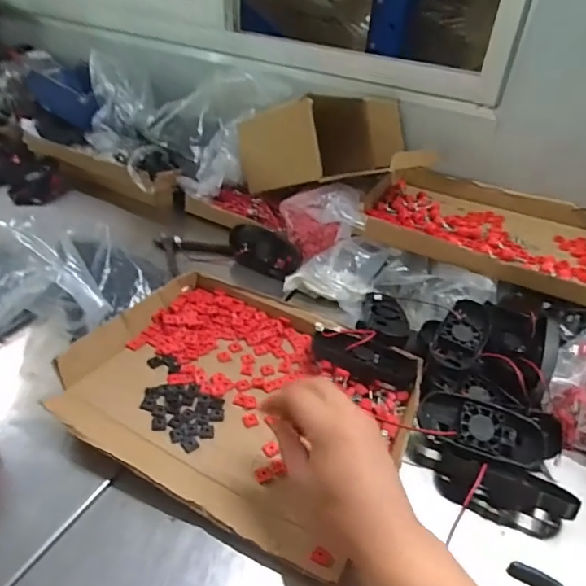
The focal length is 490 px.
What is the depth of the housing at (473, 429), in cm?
46.4
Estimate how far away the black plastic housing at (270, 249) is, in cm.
70.5
